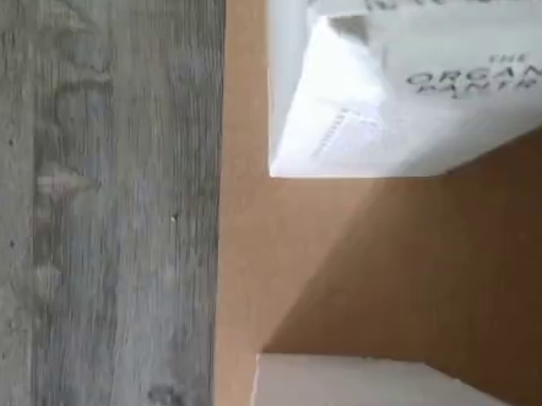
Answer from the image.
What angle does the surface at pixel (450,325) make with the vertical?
87 degrees
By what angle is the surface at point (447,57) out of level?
83 degrees
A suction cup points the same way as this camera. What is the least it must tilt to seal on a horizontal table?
6 degrees
